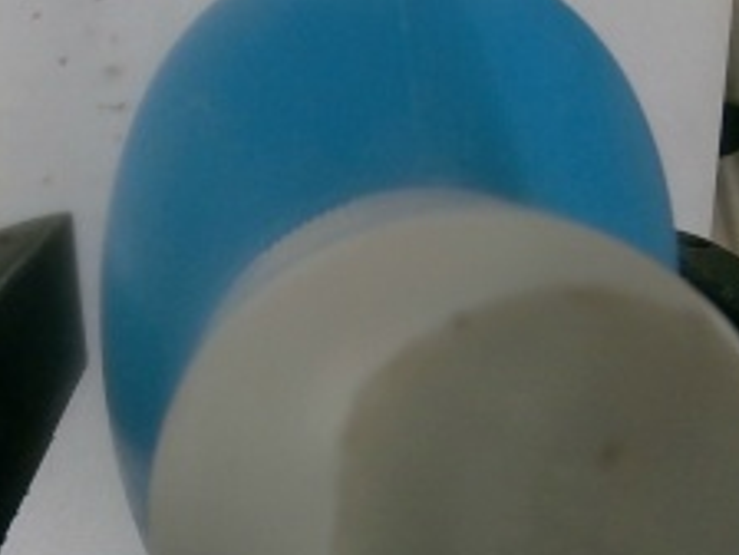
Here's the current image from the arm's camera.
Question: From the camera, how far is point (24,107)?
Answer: Looks like 20.1 cm.

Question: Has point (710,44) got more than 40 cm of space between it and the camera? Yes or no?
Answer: no

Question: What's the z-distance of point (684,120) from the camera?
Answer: 22.9 cm, roughly.

